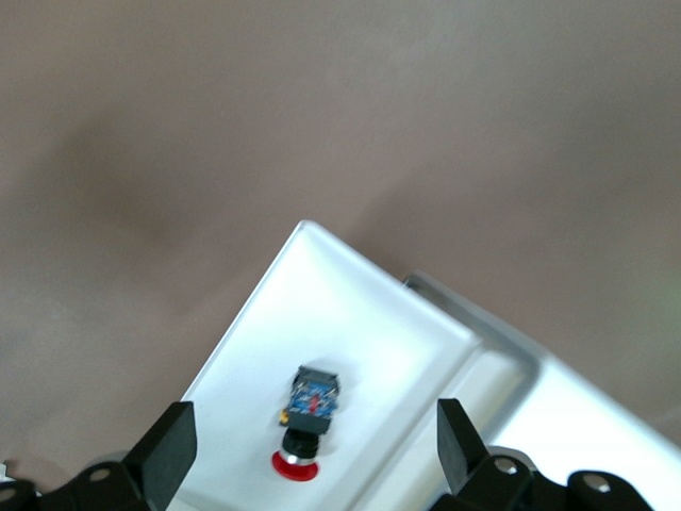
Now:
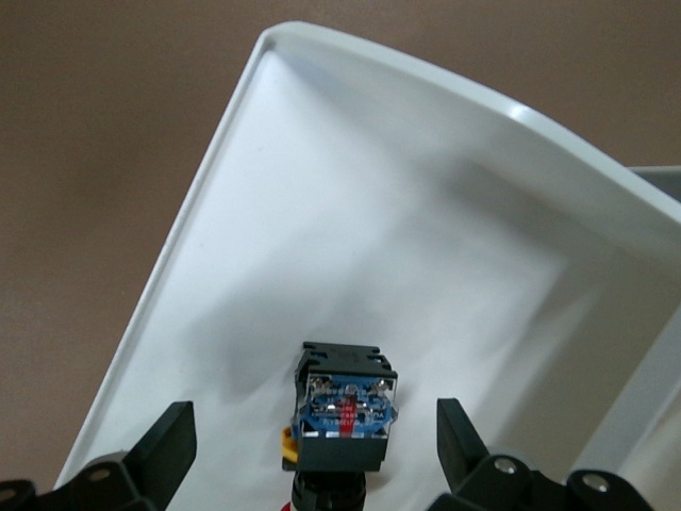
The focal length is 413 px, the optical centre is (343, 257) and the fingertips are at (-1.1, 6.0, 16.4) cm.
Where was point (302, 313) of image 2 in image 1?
[301, 353]
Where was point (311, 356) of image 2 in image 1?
[301, 372]
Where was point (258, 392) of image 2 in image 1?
[273, 388]
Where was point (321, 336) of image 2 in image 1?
[309, 365]
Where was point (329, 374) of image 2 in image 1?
[308, 381]
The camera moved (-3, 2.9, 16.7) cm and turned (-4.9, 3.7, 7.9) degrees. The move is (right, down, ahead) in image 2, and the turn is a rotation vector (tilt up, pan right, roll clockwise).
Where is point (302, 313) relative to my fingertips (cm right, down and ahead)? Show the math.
Match in image 1: (301, 353)
Lens distortion: small
Without the rotation = (301, 353) rotated by (4.9, -3.7, -7.9) degrees = (286, 324)
Disparity in x = 286 − 302 = -16 px
Pixels from centre = 286 − 343 = -57 px
Depth = (focal length × move right − pixels from centre × move ahead) / disparity = (413 × (-3) − (-57) × 16.7) / (-16) = (-1239 − (-951.9)) / (-16) = -287.1 / (-16) = 17.9 cm
Right of the camera = (x − centre x) × depth / focal length = (302 − 343) × 17.9 / 413 = -1.8 cm
Down from the camera = (y − centre y) × depth / focal length = (313 − 257) × 17.9 / 413 = 2.4 cm
From the fingertips = (right, down, depth) − fingertips = (-1.8, 2.4, 17.9) − (-1.1, 6.0, 16.4) = (-0.7, -3.6, 1.5) cm
Between the fingers? no
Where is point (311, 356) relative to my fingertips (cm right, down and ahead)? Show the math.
Match in image 1: (301, 372)
Lens distortion: small
Without the rotation = (301, 372) rotated by (4.9, -3.7, -7.9) degrees = (289, 342)
Disparity in x = 289 − 311 = -22 px
Pixels from centre = 289 − 343 = -54 px
Depth = (focal length × move right − pixels from centre × move ahead) / disparity = (413 × (-3) − (-54) × 16.7) / (-22) = (-1239 − (-901.8)) / (-22) = -337.2 / (-22) = 15.3 cm
Right of the camera = (x − centre x) × depth / focal length = (311 − 343) × 15.3 / 413 = -1.2 cm
Down from the camera = (y − centre y) × depth / focal length = (356 − 257) × 15.3 / 413 = 3.7 cm
From the fingertips = (right, down, depth) − fingertips = (-1.2, 3.7, 15.3) − (-1.1, 6.0, 16.4) = (-0.1, -2.3, -1.1) cm
Between the fingers? no
